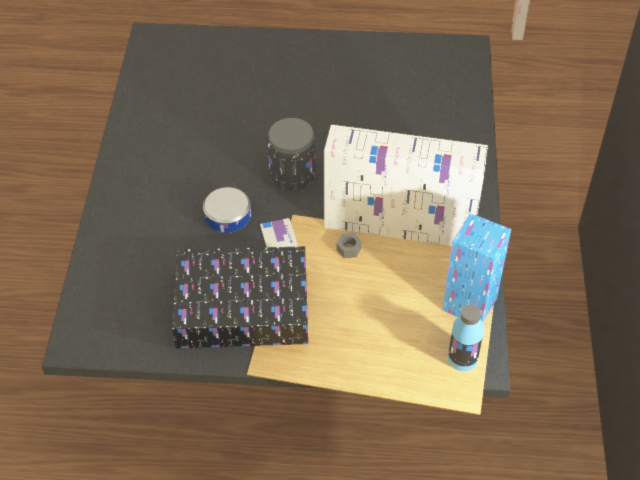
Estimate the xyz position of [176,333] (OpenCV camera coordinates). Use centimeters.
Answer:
(-23.1, 15.1, 173.4)

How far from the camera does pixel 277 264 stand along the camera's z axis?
1805 mm

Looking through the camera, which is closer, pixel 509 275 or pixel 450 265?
pixel 450 265

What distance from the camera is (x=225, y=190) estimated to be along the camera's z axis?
6.378 ft

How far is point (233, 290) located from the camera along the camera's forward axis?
1771mm

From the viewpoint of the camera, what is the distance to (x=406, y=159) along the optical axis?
1.759 meters

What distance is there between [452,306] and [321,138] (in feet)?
1.549

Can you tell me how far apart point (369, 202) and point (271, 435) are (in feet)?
2.422

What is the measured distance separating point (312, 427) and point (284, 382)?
66.3 centimetres

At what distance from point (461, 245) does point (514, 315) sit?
0.950m

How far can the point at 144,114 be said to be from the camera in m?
2.119

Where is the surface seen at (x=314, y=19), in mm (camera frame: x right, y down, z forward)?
(-17, -670, 3264)

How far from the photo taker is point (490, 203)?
196.7cm

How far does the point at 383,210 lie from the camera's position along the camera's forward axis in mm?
1862

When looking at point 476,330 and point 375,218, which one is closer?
point 476,330

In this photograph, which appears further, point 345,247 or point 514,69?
point 514,69

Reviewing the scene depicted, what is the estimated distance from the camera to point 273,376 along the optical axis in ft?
5.684
